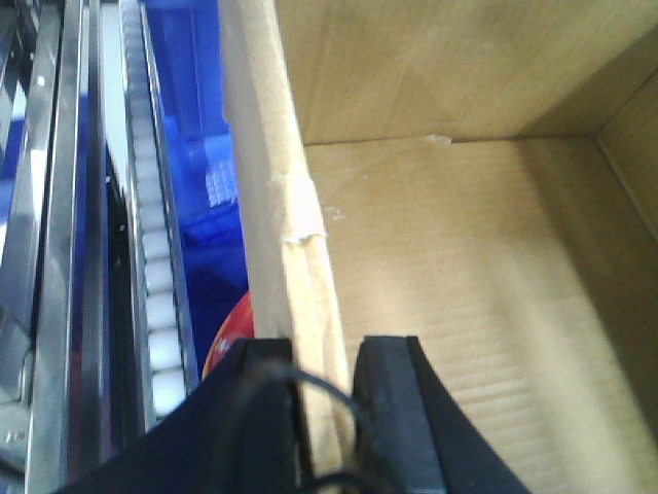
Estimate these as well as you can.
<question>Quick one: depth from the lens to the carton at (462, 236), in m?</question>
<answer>0.347 metres.</answer>
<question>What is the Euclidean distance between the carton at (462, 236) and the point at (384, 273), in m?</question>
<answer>0.060 metres.</answer>
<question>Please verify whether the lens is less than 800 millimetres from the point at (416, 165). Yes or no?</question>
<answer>Yes.</answer>
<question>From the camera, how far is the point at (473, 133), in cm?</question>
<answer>37.8 centimetres.</answer>
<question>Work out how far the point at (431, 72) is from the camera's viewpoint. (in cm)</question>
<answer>32.1 centimetres.</answer>
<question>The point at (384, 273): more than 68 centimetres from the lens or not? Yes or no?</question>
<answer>No.</answer>
